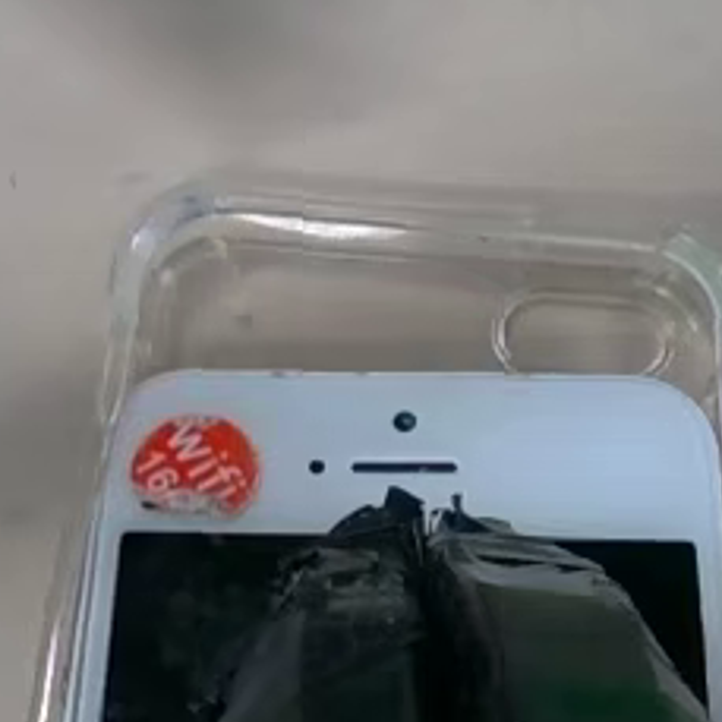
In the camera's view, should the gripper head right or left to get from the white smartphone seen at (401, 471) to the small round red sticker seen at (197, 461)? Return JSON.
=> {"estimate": "left"}
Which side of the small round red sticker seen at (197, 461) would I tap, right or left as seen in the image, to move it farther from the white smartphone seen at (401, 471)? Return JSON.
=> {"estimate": "right"}
